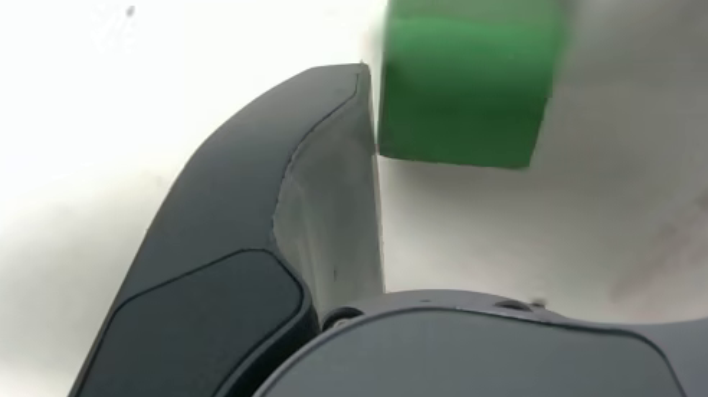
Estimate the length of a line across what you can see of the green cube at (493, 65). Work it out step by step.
Physical size ≈ 3.8 cm
Edge pixels: (383, 55), (555, 71)
Size in the image = √((555 − 383)² + (71 − 55)²) = 173 px
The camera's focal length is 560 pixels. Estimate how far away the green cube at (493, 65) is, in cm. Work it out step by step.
Distance from the camera = focal length × physical size ÷ size in the image = 560 × 3.8 ÷ 173 = 12.3 cm
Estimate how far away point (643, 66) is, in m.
0.169
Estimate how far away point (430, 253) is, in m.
0.223
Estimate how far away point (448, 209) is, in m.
0.209
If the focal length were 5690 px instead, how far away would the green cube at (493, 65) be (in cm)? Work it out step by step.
Distance from the camera = focal length × physical size ÷ size in the image = 5690 × 3.8 ÷ 173 = 125.0 cm
